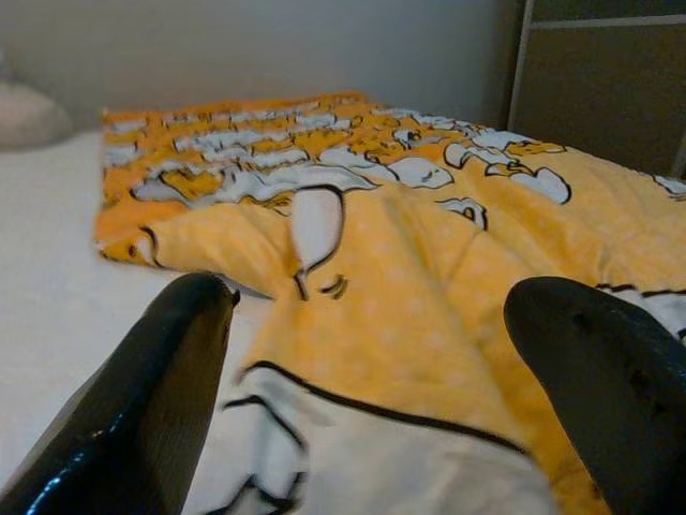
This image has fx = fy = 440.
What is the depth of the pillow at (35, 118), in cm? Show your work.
Real size ≈ 12.7 cm
Edge pixels: (35, 91), (35, 145)
Size in the image = 145 − 91 = 54 px
Distance = focal length × real size ÷ size in the image = 440 × 12.7 ÷ 54 = 103.5 cm
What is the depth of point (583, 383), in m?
0.078
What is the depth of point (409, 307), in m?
0.289
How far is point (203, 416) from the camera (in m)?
0.084
